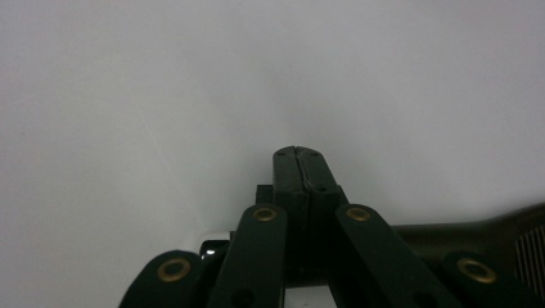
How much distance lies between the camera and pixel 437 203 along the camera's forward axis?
0.119m

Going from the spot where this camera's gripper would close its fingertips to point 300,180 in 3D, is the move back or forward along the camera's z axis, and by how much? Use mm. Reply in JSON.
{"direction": "back", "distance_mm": 32}

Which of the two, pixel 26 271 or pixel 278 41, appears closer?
pixel 26 271

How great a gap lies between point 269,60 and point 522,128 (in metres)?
0.126

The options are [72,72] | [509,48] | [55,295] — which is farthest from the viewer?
[509,48]

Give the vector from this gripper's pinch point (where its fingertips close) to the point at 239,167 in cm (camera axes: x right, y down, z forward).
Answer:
(-2.2, -0.1, 0.1)

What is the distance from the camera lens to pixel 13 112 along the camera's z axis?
0.354 ft

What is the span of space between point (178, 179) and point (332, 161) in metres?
0.063

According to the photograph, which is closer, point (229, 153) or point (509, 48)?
point (229, 153)

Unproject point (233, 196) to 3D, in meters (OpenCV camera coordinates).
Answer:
(-0.015, 0.017, 0.110)

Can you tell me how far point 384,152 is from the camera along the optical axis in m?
0.122

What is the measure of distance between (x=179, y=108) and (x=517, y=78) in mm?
167

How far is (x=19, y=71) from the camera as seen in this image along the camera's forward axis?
113 mm

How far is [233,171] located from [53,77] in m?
0.083

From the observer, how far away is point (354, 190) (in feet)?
0.381

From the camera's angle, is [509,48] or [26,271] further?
[509,48]

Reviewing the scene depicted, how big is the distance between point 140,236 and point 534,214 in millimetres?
154

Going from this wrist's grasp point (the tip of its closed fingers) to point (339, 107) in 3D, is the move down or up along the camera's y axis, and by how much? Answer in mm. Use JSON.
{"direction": "up", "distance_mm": 27}

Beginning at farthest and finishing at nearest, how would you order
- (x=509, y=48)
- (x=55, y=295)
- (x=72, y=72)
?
1. (x=509, y=48)
2. (x=72, y=72)
3. (x=55, y=295)

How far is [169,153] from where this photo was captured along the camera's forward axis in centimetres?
11.1

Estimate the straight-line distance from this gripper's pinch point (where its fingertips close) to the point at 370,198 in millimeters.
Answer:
35

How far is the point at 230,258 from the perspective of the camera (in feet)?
0.184

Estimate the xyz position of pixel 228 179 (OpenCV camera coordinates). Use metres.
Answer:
(-0.017, 0.010, 0.111)

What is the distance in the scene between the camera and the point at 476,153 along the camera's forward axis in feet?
0.419

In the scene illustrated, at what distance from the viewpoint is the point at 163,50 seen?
123 millimetres

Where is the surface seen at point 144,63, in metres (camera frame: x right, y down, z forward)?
(-0.055, -0.039, 0.120)

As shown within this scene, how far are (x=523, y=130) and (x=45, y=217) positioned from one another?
0.685ft
